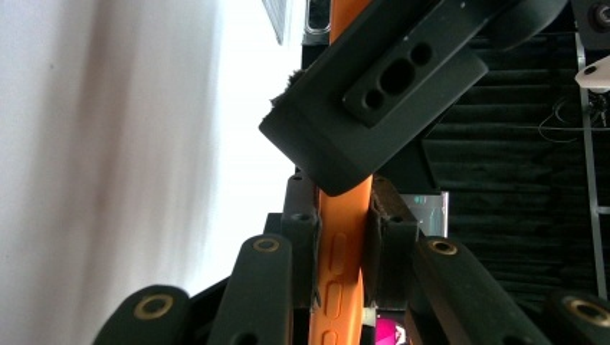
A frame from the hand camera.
[request] Depth of the point at x=125, y=240 from the viewer? No need to be exact.
[reply] 13 centimeters
[request] How far from the camera would you say the case seen at x=344, y=286 is? No need to be exact.
[reply] 8 centimeters
[request] Is the point at x=30, y=282 further back in the scene than the point at x=448, y=143? Return a boolean.
[reply] false
[request] Distance from the point at x=30, y=282 to the case seen at x=344, y=286? No need to be exact.
[reply] 9 centimeters
